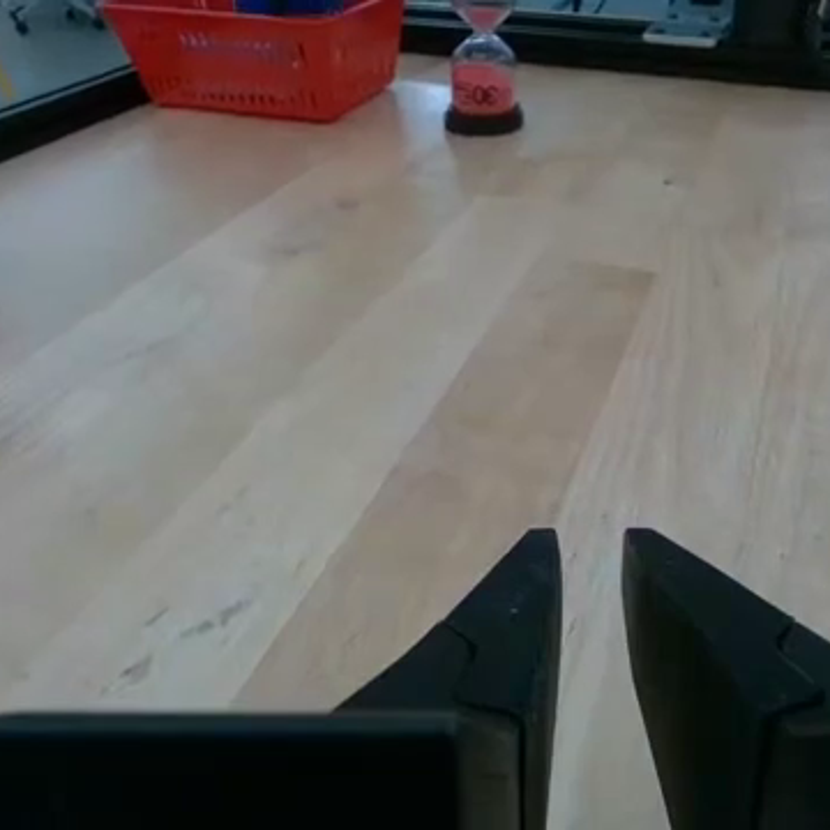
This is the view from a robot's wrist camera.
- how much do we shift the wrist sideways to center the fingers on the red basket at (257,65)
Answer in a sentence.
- Laterally, the red basket lies away from the gripper tips by 16 centimeters to the left.
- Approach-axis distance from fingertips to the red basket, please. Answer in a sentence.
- Only counting the approach direction, the red basket is forward of the fingertip plane by 37 centimeters.
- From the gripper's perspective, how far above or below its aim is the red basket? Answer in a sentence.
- Viewed through the wrist-mounted camera, the red basket is displaced vertically from the gripper's boresight by 10 centimeters up.
